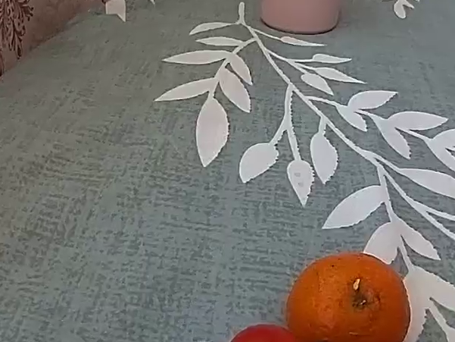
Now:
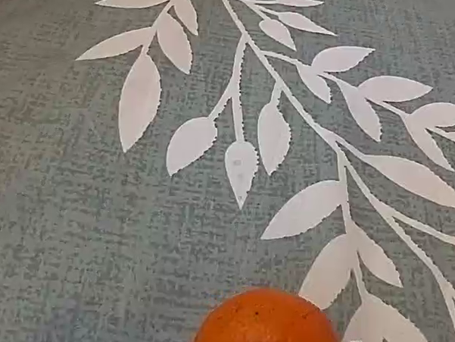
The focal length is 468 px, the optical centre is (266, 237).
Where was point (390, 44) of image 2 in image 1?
[410, 88]
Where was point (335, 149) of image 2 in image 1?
[375, 164]
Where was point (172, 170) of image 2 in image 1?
[245, 179]
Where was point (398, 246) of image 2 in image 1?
[433, 231]
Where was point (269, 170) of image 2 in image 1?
[323, 180]
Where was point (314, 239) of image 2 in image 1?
[365, 227]
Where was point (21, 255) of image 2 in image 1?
[124, 238]
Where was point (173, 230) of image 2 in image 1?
[251, 221]
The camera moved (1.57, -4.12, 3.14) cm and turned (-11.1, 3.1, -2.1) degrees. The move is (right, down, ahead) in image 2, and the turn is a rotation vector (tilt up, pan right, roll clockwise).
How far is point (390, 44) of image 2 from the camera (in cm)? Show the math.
Same point in image 1: (410, 88)
Lens distortion: too large to triangulate
Estimated depth ~ 22.9 cm
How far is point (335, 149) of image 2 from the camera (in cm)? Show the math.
Same point in image 1: (375, 164)
Lens distortion: small
With the camera's turn undone = (375, 164) rotated by (11.1, -3.1, 2.1) degrees = (358, 72)
Shift in y = 72 - 149 = -77 px
Pixels from centre = 72 - 237 = -165 px
Depth = (focal length * move down - pixels from centre * move ahead) / shift = (468 * (-4.12) - (-165) * 3.14) / (-77) = (-1928.16 - (-518.1)) / (-77) = -1410.06 / (-77) = 18.3 cm
